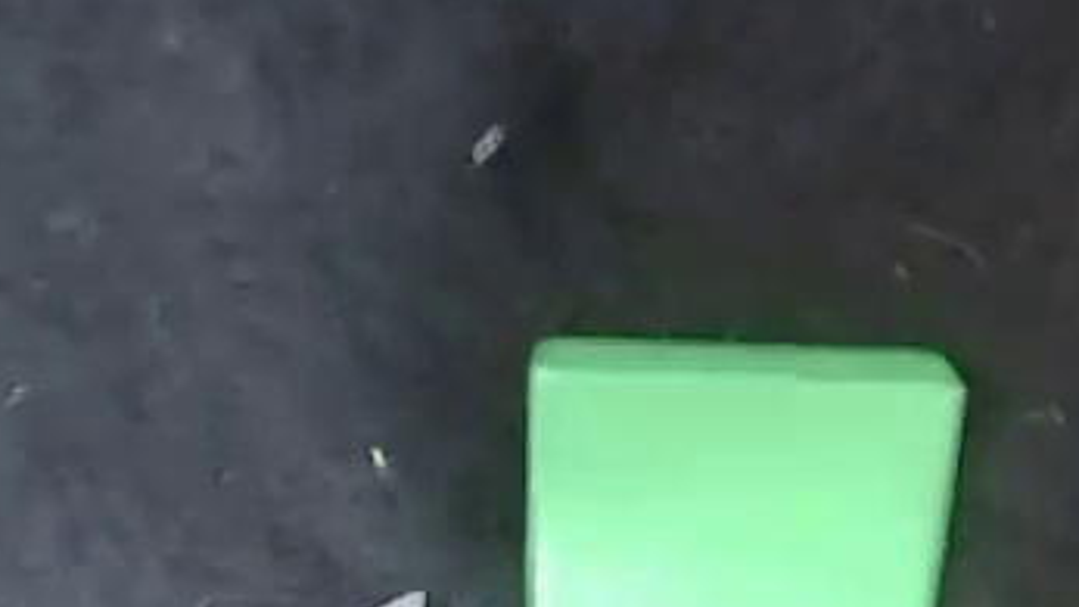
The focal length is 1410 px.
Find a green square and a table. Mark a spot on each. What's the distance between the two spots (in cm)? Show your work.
Green square: pixel (738, 540), depth ≈ 12.1 cm
Table: pixel (23, 104), depth ≈ 12.4 cm
Difference across the image ≈ 7.3 cm
Depth difference = 12.4 - 12.1 = 0.3 cm
Total distance = √(difference across the image² + depth difference²) = √(7.3² + 0.3²) = 7.3 cm
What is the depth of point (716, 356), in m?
0.12
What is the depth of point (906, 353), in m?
0.12
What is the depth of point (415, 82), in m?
0.12
